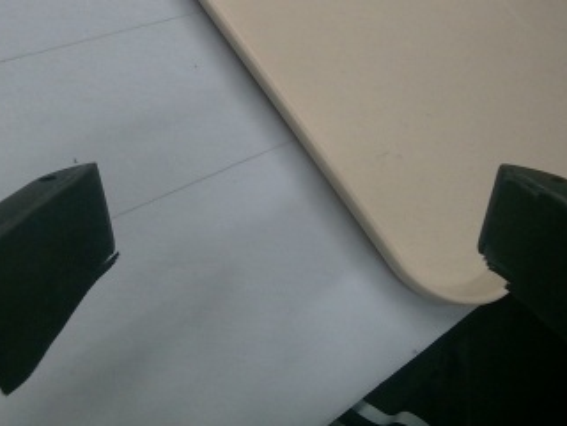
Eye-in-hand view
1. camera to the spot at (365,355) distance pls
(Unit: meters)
0.148 meters
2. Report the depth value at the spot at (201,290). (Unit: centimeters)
14.4 centimeters
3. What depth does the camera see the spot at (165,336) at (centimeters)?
13.5 centimeters
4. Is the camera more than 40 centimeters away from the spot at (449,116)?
no
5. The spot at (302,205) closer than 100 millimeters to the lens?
no
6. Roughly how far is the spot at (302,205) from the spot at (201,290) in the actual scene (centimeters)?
5.7 centimeters
